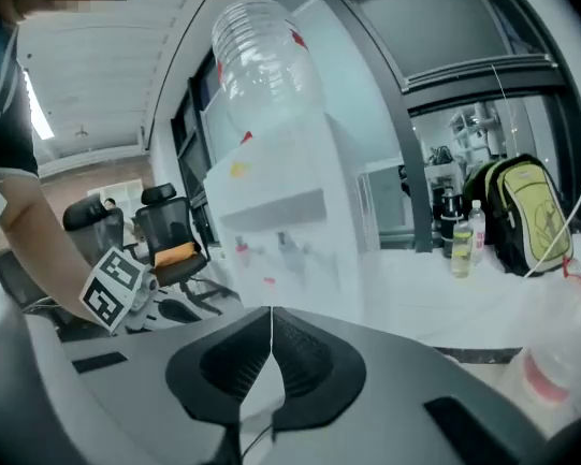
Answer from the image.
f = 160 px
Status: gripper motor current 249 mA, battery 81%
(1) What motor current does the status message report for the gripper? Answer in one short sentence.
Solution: The gripper motor current is 249 mA.
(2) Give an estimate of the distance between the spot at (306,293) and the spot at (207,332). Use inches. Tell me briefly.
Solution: Close to 9.8 in.
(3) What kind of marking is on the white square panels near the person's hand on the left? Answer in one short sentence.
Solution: They carry black-and-white blocky square marker patterns.
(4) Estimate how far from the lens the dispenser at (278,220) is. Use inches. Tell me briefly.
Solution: Roughly 10.5 in from the viewpoint.
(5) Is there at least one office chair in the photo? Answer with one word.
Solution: Yes
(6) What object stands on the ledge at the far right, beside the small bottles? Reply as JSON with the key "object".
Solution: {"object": "backpack"}
